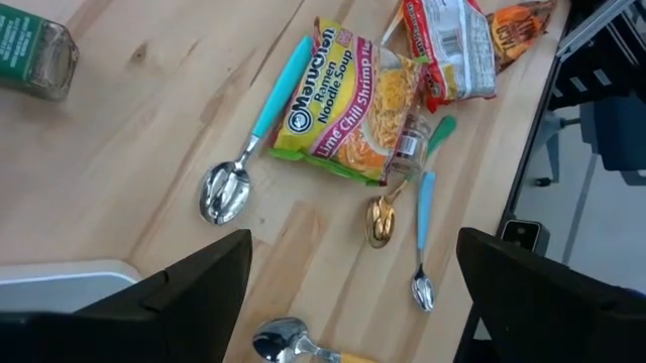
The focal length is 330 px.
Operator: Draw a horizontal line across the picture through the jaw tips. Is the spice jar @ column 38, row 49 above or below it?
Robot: above
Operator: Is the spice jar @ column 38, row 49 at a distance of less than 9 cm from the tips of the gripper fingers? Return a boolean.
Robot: false
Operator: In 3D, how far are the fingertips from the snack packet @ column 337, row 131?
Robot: approximately 187 mm
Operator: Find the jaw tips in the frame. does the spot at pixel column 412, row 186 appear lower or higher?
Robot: higher
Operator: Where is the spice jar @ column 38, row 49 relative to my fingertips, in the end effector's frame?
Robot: 183 mm to the left; 65 mm up; 113 mm forward
